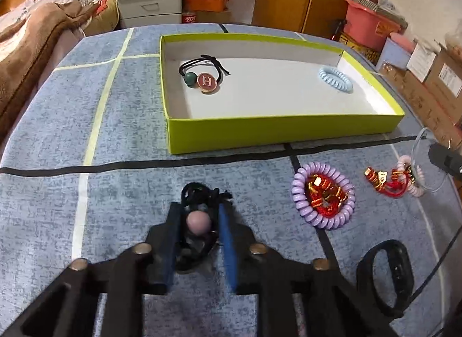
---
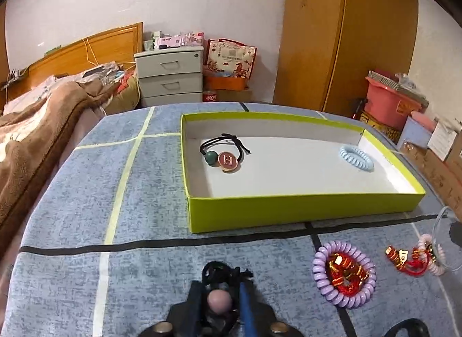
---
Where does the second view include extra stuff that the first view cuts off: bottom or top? Top
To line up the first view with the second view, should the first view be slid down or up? Down
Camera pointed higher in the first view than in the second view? No
